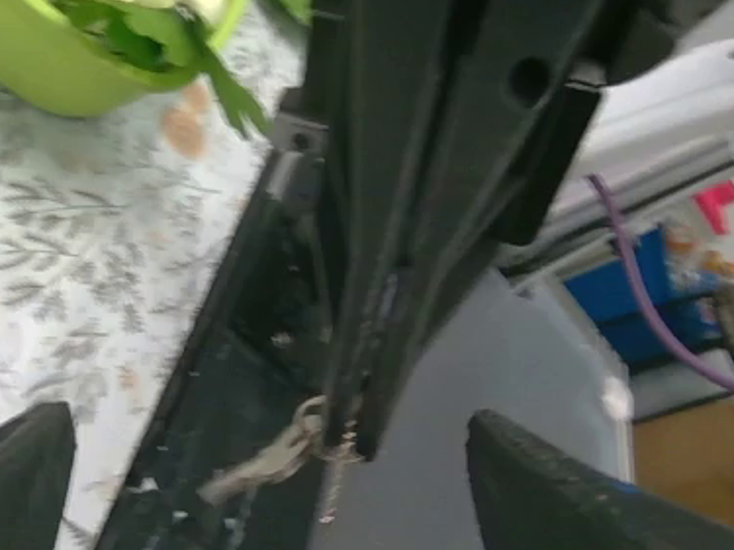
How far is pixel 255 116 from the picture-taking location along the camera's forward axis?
409 mm

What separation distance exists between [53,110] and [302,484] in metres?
0.266

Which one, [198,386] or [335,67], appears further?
[198,386]

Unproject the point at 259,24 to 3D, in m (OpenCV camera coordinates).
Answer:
(-0.091, -0.209, 0.652)

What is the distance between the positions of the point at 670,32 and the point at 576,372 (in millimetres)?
762

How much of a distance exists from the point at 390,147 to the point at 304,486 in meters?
0.356

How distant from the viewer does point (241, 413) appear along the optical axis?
1.502 feet

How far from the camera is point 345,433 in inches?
6.18

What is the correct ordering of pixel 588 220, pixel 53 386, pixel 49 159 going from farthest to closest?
pixel 588 220 > pixel 49 159 > pixel 53 386

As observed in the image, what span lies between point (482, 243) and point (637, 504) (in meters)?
0.109

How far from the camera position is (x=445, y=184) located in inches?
6.08

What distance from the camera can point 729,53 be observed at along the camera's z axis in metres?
0.455

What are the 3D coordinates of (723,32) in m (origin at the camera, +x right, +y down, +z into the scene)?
(0.143, -0.098, 0.335)

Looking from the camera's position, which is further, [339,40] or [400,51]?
[339,40]

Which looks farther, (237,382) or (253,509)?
(237,382)

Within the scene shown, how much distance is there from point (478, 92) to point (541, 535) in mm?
83

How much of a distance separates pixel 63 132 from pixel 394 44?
0.334 meters

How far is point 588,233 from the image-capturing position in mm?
836

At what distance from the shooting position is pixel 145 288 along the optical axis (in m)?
0.434

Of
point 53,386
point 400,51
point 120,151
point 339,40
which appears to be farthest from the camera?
point 120,151

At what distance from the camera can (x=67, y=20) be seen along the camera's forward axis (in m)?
0.350

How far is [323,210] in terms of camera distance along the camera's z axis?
20.2 cm

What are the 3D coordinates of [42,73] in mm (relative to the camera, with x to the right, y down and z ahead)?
(-166, -104, 383)
